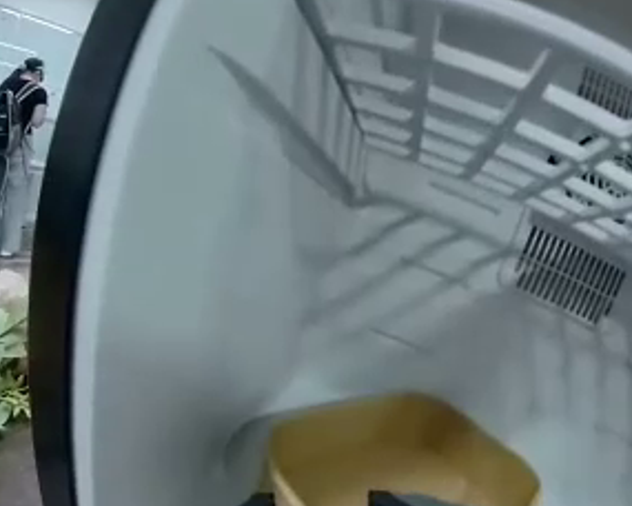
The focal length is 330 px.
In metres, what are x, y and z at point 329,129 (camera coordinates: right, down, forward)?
(0.006, -0.056, 0.153)

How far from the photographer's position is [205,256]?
0.098 m

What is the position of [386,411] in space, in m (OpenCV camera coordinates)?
(0.048, 0.107, 0.206)

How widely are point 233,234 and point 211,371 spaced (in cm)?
5.5

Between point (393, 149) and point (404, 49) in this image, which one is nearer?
point (404, 49)

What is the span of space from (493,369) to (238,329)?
20.7 cm

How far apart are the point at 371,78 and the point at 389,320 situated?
17.7 cm

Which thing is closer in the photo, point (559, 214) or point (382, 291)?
point (559, 214)

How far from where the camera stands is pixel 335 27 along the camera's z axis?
0.105 meters

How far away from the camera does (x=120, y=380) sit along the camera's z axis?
7.6cm

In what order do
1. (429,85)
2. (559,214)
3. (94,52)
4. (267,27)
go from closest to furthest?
(94,52) < (267,27) < (429,85) < (559,214)

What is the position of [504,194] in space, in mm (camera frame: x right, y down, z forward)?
(121, -42, 203)

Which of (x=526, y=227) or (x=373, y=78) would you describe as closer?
(x=373, y=78)

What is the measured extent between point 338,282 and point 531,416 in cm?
19.6

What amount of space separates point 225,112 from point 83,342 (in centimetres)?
6.6

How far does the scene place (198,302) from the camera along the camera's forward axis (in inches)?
3.96

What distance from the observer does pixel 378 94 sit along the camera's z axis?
0.145m

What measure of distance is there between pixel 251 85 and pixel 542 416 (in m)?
0.297

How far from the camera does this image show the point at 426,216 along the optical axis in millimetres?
249

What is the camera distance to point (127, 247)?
70 millimetres

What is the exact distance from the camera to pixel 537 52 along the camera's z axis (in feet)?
0.744

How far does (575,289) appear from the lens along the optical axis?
0.719 ft

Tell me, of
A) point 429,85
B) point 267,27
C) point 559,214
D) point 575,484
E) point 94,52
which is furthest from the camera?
point 575,484
